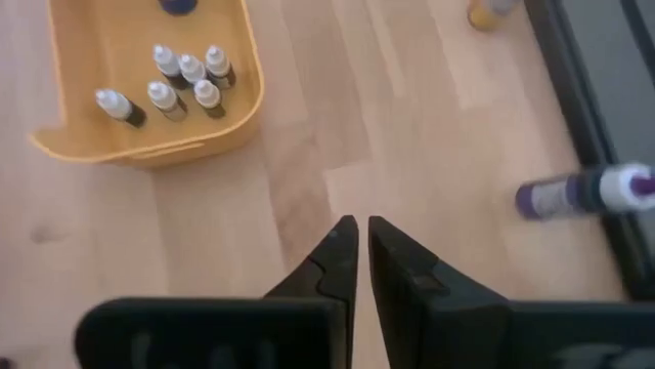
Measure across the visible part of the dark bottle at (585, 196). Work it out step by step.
Real size ≈ 3.2 cm
Endpoints: (583, 170), (587, 214)
Size in the image = √((587 − 583)² + (214 − 170)²) = 44 px
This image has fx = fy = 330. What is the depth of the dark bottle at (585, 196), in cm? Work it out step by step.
Distance = focal length × real size ÷ size in the image = 330 × 3.2 ÷ 44 = 24.0 cm
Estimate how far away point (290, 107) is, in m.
0.295
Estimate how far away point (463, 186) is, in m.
0.297
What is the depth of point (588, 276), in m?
0.293
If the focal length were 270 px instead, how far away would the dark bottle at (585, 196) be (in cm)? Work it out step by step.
Distance = focal length × real size ÷ size in the image = 270 × 3.2 ÷ 44 = 19.6 cm
